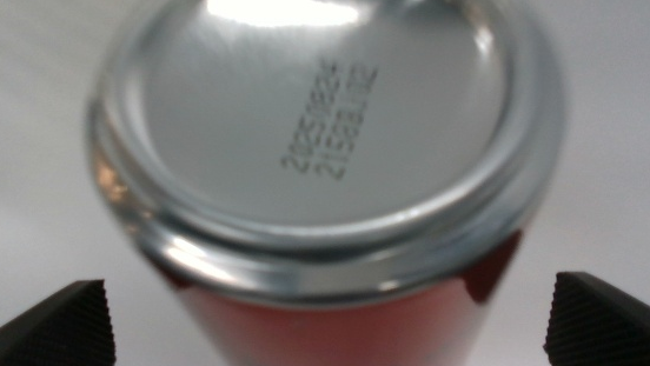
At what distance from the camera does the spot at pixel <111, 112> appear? about 25 centimeters
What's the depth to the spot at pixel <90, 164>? about 24 centimeters
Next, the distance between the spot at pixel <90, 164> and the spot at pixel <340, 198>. about 11 centimeters
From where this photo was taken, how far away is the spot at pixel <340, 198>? about 23 centimeters
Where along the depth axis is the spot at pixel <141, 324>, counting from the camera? about 19 centimeters
